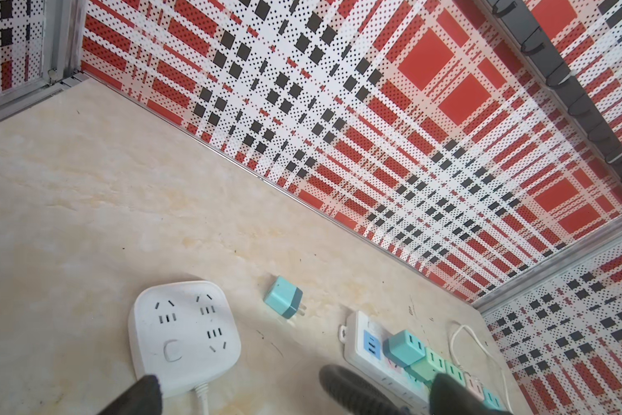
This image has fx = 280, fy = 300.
If you tore the picture into two strips with a vertical tear separating the teal plug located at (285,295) from the blue socket block located at (405,350), which strip would the blue socket block located at (405,350) be on, the right or left strip?
Answer:
right
To crop this photo so the teal plug is cut out but the blue socket block located at (405,350) stays in, which side should be trimmed: left or right?
Answer:
left
